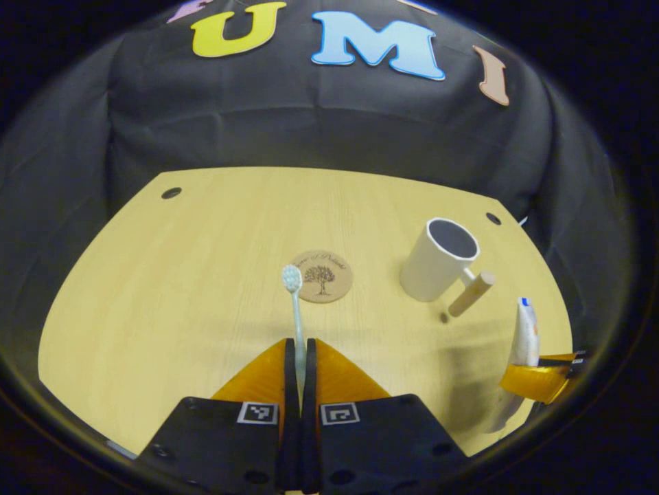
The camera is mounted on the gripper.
**closer one? the point at (x=434, y=173) / the light wooden table near (x=191, y=289)
Reply in plain English.**
The light wooden table near (x=191, y=289), by the look of it.

**closer one? the point at (x=347, y=271) / the point at (x=239, y=93)
Tell me briefly.**
The point at (x=347, y=271), by the look of it.

**closer one? the point at (x=146, y=121) / the point at (x=387, y=295)
Tell me briefly.**
The point at (x=387, y=295), by the look of it.

**closer one? the round cork coaster near (x=324, y=276) / the point at (x=265, y=160)
Reply in plain English.**
The round cork coaster near (x=324, y=276), by the look of it.

**Judging from the image, how far is the light wooden table near (x=191, y=289) from the round cork coaster near (x=324, y=276)? Answer in a sentence.**
I'd say 194 millimeters.

**Depth of the point at (x=143, y=356) from the viewer? Answer in a sentence.**
I'd say 166 millimeters.

**How distant is the point at (x=143, y=356) from the point at (x=387, y=295)? Answer in a sentence.**
It's about 350 millimeters.

